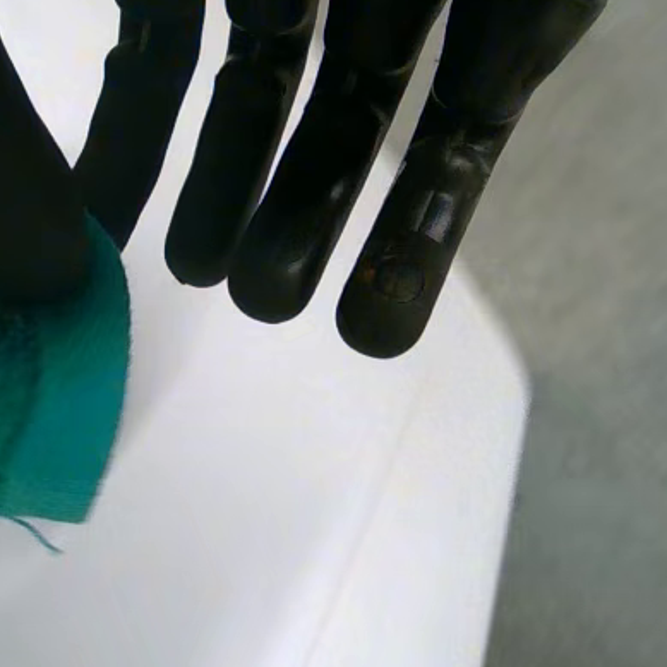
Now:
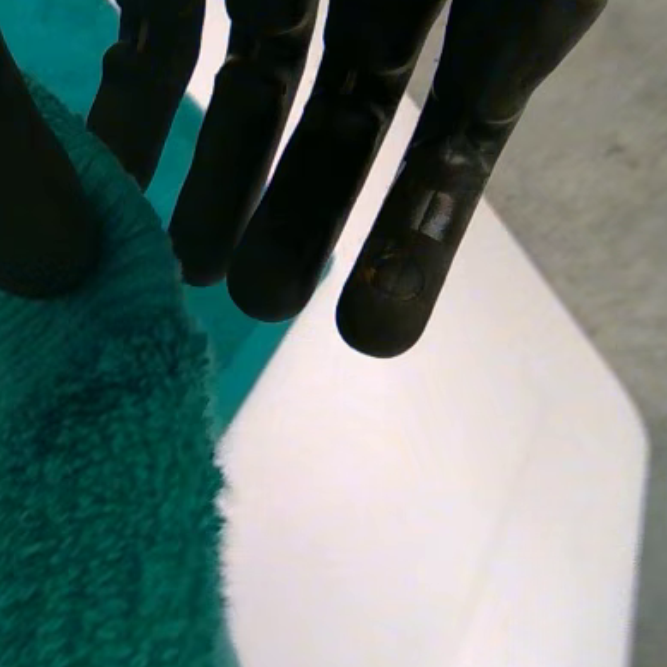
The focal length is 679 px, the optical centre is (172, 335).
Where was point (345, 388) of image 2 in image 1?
[221, 358]
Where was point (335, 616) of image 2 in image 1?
[194, 601]
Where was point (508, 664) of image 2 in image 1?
[374, 629]
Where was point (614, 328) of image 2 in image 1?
[506, 284]
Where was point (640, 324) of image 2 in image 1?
[529, 281]
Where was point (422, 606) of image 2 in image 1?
[289, 581]
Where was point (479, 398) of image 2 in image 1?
[364, 362]
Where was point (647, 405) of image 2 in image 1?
[532, 359]
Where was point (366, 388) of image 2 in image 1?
[244, 357]
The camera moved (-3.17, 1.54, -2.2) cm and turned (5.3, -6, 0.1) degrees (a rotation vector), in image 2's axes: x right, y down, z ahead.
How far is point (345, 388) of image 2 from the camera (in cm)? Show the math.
In image 1: (221, 358)
Lens distortion: small
Corrected for the turn = (221, 358) rotated by (-5.3, 6, -0.1) degrees = (294, 422)
Shift in x = 294 - 345 = -51 px
Pixels from centre = 294 - 172 = 122 px
Depth = (focal length × move right - pixels from centre × move ahead) / shift = (679 × (-3.17) - 122 × (-2.2)) / (-51) = (-2152.43 - (-268.4)) / (-51) = -1884.03 / (-51) = 36.9 cm
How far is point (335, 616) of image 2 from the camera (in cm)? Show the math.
In image 1: (194, 601)
Lens distortion: small
Corrected for the turn = (194, 601) rotated by (-5.3, 6, -0.1) degrees = (269, 679)
Shift in x = 269 - 335 = -66 px
Pixels from centre = 269 - 172 = 97 px
Depth = (focal length × move right - pixels from centre × move ahead) / shift = (679 × (-3.17) - 97 × (-2.2)) / (-66) = (-2152.43 - (-213.4)) / (-66) = -1939.03 / (-66) = 29.4 cm
